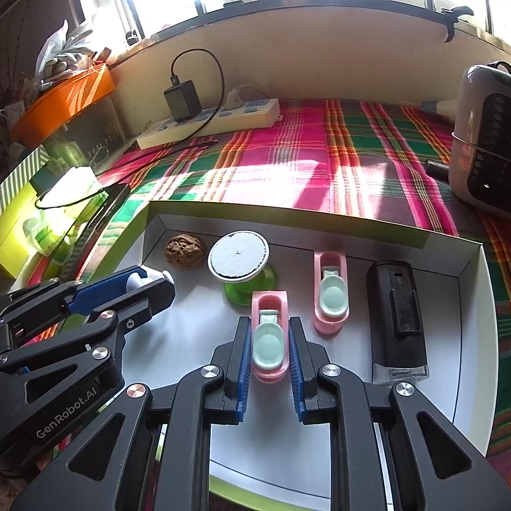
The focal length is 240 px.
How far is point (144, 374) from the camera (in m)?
0.127
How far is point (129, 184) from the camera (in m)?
0.287
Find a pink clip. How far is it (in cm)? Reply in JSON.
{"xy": [276, 300], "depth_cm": 12.0}
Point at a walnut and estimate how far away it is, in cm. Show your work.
Pixel: (186, 250)
Endpoints: (185, 234), (185, 269)
Apparent span = 269 - 234 = 35 px
Actual span ≈ 2.4 cm
Distance = focal length · actual span / apparent span = 240 · 2.4 / 35 = 16.5 cm
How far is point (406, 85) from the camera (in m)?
0.289
